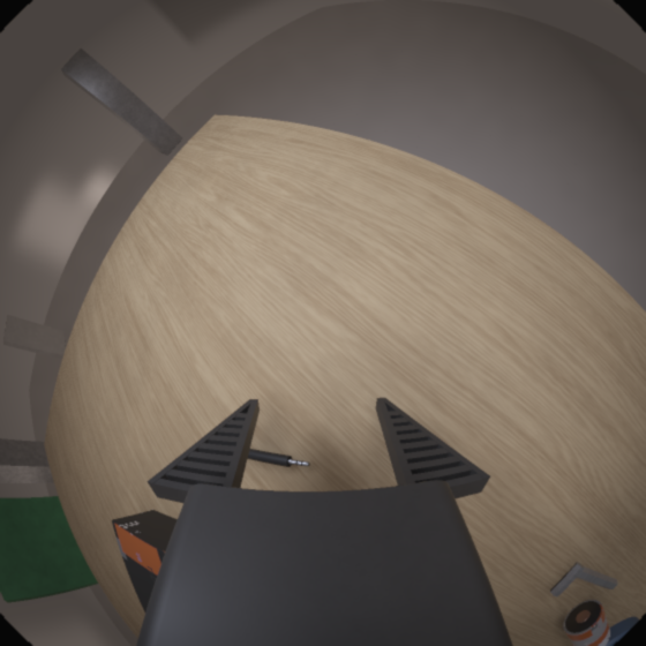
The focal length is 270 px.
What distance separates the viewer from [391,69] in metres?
1.21

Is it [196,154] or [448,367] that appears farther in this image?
[196,154]

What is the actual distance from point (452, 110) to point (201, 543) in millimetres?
1635

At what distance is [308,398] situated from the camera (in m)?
0.17

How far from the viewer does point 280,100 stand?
1489 mm

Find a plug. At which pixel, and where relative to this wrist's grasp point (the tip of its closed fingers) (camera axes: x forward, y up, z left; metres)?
(275,458), offset (0.024, -0.046, 0.028)

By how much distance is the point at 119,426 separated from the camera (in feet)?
0.79

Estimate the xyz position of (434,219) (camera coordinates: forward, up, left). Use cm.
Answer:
(16.6, 7.1, -7.7)

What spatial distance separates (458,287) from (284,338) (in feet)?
0.39

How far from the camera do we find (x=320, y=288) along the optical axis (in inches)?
7.26

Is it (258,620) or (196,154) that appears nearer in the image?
(258,620)

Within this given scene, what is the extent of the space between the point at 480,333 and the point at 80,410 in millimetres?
527

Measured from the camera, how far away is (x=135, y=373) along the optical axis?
244 mm

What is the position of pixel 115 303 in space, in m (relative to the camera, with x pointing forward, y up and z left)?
(0.296, 0.026, 0.286)

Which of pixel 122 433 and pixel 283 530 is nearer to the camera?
pixel 283 530

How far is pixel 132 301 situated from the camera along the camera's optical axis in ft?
0.91

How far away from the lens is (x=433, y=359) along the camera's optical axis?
5.79 inches

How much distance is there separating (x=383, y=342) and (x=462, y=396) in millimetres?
58
